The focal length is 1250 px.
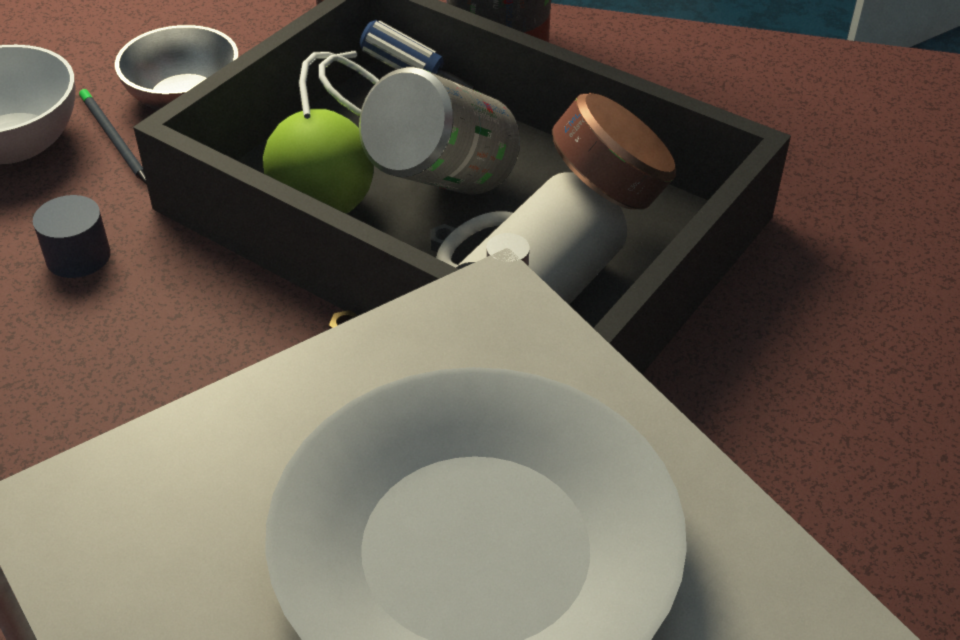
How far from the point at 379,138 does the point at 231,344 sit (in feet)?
0.561

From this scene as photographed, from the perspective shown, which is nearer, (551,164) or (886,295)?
(886,295)

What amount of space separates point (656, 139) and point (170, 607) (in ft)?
1.755

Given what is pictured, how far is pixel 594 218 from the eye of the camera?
0.826 meters

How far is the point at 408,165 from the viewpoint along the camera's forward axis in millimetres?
839

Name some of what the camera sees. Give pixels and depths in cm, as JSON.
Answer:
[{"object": "plate", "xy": [475, 516], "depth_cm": 46.4}, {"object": "cylinder", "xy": [72, 236], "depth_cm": 85.2}]

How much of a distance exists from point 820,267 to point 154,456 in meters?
0.553

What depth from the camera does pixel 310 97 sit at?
3.318 feet

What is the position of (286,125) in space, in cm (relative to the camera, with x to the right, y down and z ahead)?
(-13.5, -13.6, 87.5)

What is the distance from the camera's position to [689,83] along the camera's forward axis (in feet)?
3.440

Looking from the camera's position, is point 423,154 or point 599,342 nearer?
point 599,342

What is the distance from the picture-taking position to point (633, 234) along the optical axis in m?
0.908

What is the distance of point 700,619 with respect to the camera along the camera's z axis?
43.8 centimetres

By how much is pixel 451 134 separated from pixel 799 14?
167.6cm

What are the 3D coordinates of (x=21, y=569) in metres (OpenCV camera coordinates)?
(-0.165, 0.090, 0.451)

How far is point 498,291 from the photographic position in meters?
0.554

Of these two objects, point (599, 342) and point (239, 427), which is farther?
point (599, 342)

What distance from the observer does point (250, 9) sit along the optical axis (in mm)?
1126
